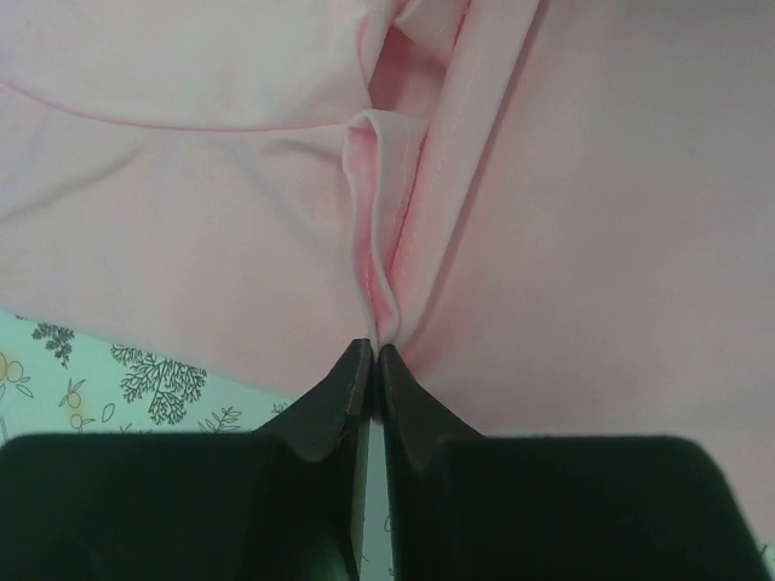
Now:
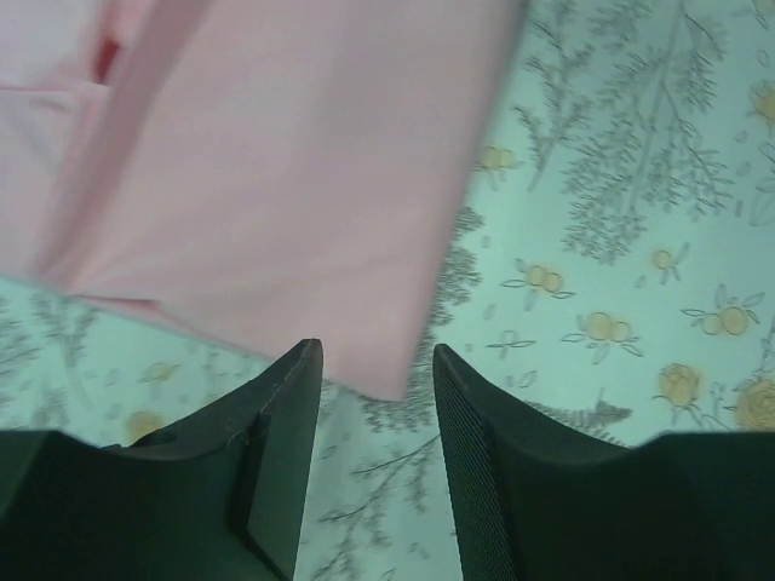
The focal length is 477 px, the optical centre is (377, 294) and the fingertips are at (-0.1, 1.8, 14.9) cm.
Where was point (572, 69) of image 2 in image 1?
out of view
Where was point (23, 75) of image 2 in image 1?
[260, 109]
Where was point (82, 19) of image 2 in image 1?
[358, 11]
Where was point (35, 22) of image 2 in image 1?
[272, 29]
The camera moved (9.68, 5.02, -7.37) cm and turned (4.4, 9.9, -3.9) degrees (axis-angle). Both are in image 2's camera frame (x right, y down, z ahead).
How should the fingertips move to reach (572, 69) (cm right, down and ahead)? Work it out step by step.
Match in image 1: out of view, so can't triangulate
Depth ≈ 22.6 cm
Right of the camera ≈ 9.3 cm
Down from the camera ≈ -10.8 cm
Offset = (right, down, depth) − fingertips = (9.3, -10.8, 22.6) − (-0.1, 1.8, 14.9) = (9.4, -12.6, 7.7) cm
Between the fingers? no
